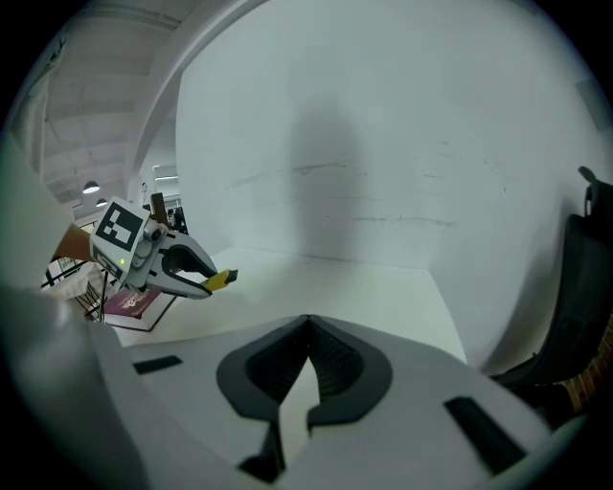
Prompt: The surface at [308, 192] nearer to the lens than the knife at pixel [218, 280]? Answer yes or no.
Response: No.

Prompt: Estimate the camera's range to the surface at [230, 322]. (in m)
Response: Around 0.248 meters.

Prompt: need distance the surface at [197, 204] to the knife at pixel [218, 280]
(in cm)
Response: Looks like 81.0 centimeters.

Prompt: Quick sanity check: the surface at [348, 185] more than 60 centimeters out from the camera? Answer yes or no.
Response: No.

